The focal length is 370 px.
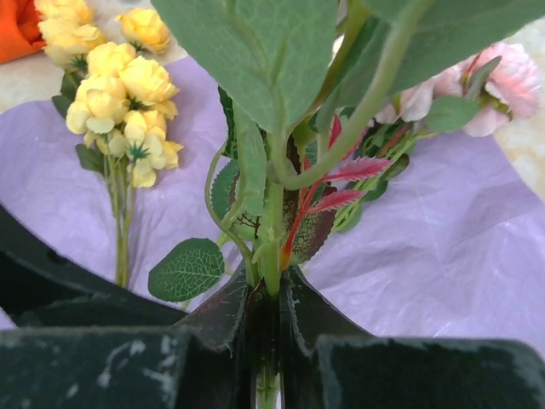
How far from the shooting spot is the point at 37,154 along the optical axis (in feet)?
1.20

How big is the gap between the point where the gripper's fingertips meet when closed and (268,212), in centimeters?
4.2

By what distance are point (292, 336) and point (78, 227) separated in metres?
0.33

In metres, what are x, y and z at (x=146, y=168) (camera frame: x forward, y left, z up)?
(0.338, 0.115, 0.033)

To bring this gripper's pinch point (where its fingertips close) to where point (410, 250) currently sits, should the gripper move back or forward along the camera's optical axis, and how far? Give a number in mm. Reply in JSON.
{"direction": "forward", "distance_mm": 164}

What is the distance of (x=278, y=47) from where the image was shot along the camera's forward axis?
0.08 metres

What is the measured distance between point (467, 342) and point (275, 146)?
2.78 inches

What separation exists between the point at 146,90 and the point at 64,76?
0.431 ft

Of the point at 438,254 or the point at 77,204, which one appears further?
the point at 77,204

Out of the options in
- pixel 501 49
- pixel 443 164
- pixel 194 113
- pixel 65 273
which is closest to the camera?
pixel 65 273

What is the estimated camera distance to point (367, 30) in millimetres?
75

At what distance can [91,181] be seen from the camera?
13.96 inches

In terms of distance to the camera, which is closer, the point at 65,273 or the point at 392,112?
the point at 65,273

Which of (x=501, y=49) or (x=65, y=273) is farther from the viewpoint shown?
(x=501, y=49)

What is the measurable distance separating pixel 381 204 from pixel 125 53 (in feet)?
0.88

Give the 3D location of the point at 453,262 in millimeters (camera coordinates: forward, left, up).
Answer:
(306, -153, -49)

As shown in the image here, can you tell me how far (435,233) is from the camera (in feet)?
1.03

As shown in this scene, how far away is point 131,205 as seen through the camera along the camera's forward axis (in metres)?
0.34

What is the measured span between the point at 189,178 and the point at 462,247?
0.25 m

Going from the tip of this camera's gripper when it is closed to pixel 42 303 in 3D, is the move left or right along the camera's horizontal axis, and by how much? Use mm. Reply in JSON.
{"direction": "left", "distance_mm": 93}

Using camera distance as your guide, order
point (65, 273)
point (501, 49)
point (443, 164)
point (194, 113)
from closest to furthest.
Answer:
point (65, 273)
point (501, 49)
point (443, 164)
point (194, 113)

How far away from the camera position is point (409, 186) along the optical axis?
0.33 meters

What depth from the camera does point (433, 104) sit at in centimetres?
29.6

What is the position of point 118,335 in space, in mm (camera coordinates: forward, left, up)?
(33, 14, -12)

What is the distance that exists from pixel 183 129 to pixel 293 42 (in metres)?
0.30

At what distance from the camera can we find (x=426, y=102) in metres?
0.28

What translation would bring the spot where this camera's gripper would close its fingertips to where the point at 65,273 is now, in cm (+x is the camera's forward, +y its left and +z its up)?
(0.3, 8.5, -0.7)
